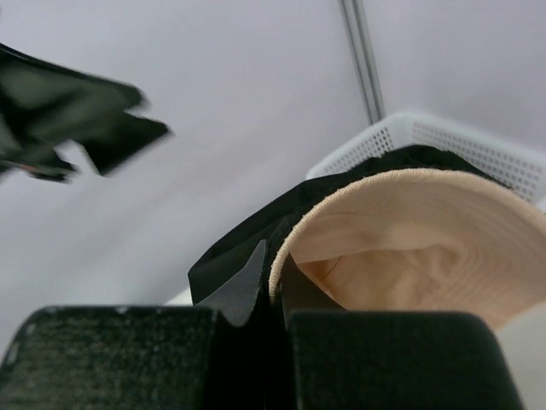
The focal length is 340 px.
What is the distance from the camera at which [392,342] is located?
0.033 metres

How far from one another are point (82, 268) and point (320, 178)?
0.502 meters

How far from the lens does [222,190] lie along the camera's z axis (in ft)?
2.314

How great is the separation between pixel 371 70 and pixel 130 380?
0.758m

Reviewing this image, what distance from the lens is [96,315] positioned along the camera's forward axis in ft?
0.113

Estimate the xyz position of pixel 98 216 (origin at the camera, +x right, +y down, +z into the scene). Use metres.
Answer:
(-0.332, 0.017, 0.616)

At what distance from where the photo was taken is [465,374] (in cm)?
3.1

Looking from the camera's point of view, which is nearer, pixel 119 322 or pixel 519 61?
pixel 119 322

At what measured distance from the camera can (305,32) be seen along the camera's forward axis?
617mm

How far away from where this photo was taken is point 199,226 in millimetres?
724

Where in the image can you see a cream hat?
[418, 248]

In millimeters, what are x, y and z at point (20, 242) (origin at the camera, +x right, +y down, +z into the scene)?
(-449, 61, 576)

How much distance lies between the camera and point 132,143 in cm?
29.4

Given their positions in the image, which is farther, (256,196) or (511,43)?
(256,196)

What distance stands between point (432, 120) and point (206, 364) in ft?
2.249

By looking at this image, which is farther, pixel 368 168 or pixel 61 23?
pixel 368 168

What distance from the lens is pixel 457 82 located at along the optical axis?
531mm

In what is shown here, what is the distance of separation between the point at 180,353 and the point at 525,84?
55.7 centimetres
